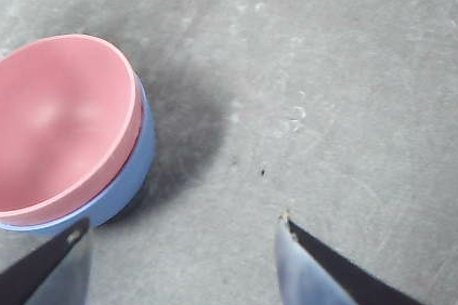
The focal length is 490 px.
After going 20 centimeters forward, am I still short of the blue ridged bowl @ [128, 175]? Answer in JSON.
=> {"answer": false}
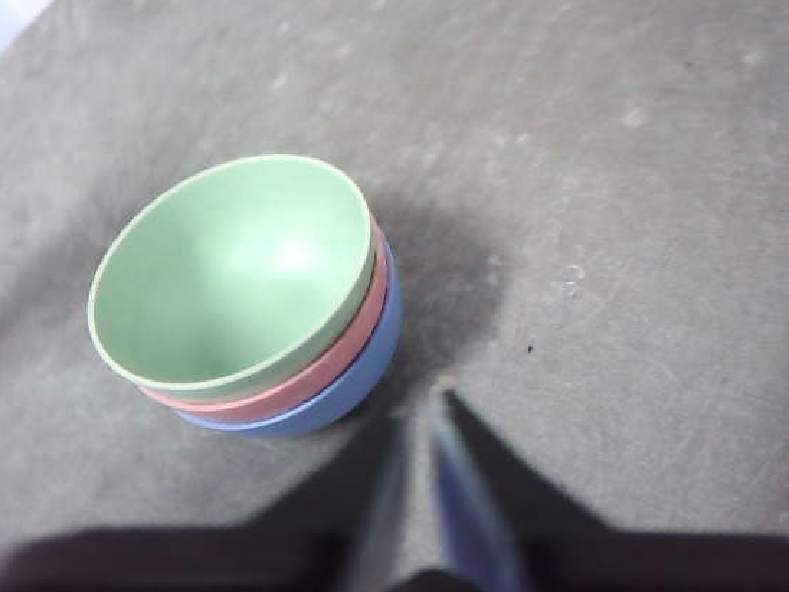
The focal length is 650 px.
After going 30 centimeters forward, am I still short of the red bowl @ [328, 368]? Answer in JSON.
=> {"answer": false}
